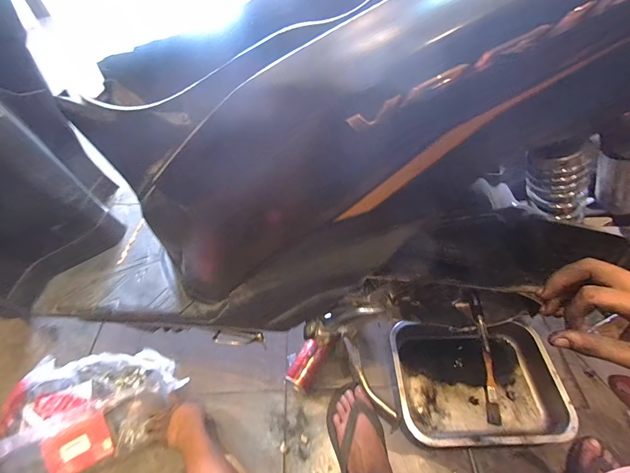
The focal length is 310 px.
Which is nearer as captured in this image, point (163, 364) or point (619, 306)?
point (619, 306)

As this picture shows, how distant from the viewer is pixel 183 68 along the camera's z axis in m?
0.527

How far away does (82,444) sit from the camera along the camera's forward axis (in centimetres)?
69.4

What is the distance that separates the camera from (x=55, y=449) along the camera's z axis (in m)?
0.683

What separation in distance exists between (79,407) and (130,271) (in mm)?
385

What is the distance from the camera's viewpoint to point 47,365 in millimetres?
790

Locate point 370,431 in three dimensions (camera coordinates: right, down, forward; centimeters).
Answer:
(11.8, 41.5, 66.6)

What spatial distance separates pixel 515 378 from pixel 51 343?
49.82 inches

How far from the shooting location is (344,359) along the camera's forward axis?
82.2 centimetres

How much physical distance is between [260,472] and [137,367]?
0.393 m

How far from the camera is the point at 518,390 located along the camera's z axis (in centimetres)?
77.6

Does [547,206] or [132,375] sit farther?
[132,375]

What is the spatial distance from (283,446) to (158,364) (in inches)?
15.07

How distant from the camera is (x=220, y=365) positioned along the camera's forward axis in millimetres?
842

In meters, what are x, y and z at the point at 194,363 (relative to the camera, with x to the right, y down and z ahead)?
(-0.317, 0.335, 0.825)

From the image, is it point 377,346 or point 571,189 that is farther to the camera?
point 377,346

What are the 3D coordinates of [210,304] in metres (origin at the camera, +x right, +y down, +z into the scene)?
(-0.183, 0.118, 0.545)

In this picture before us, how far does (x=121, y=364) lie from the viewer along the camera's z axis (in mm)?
795

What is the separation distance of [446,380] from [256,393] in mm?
486

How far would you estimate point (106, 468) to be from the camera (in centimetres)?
68.4

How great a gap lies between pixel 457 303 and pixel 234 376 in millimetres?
590

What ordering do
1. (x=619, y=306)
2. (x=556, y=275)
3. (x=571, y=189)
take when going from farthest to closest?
(x=571, y=189) → (x=556, y=275) → (x=619, y=306)

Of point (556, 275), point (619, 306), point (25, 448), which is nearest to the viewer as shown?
point (619, 306)
